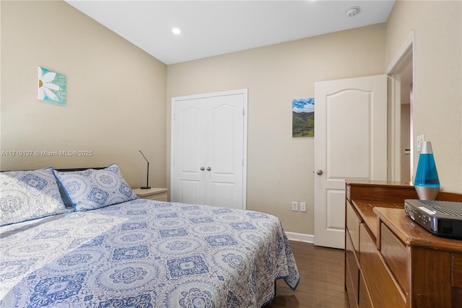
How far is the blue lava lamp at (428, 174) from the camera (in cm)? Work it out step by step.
Edge pixels: (423, 141), (434, 200)
Real size ≈ 29.7 cm
Size in the image = √((434 − 423)² + (200 − 141)²) = 60 px
Focal length ≈ 210 px
Depth = focal length × real size ÷ size in the image = 210 × 29.7 ÷ 60 = 104.0 cm
